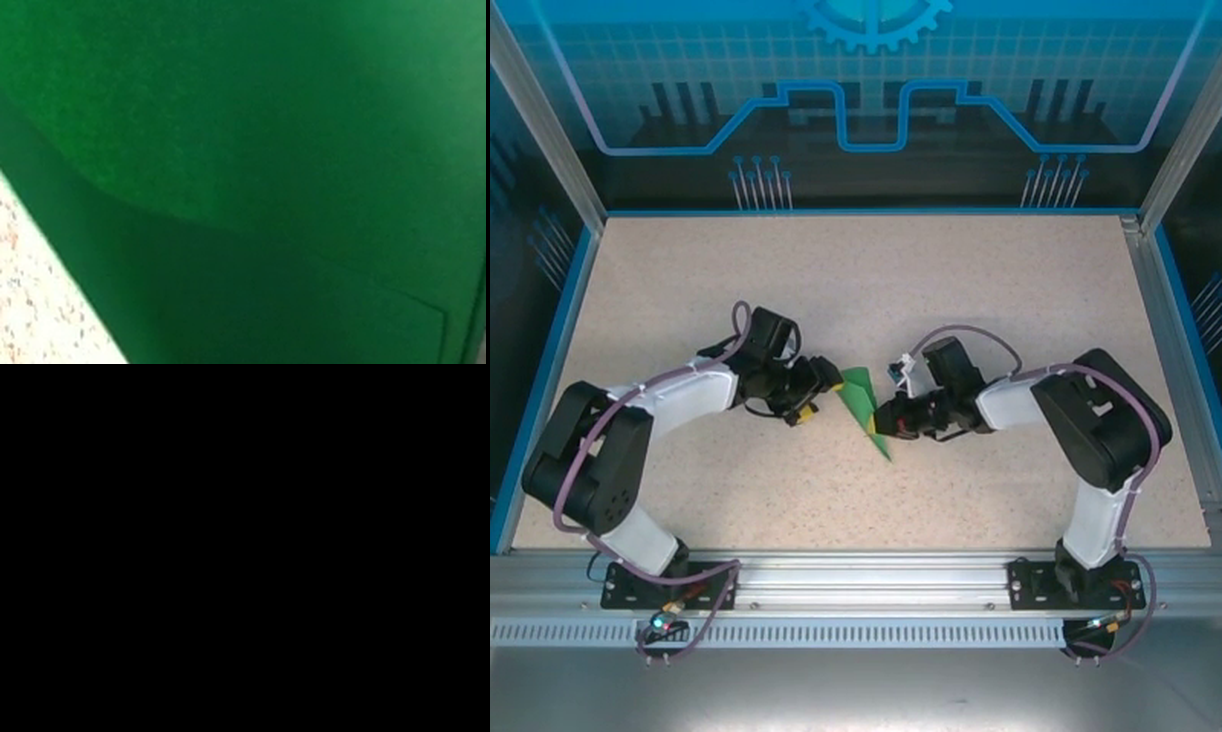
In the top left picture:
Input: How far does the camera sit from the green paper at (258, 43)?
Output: 3.3 in
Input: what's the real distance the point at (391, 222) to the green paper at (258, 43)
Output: 1.0 in
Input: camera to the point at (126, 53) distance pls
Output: 3.2 in
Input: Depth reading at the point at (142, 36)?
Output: 3.2 in
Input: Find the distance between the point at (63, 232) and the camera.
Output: 3.1 in
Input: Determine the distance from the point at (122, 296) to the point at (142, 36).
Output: 1.2 in
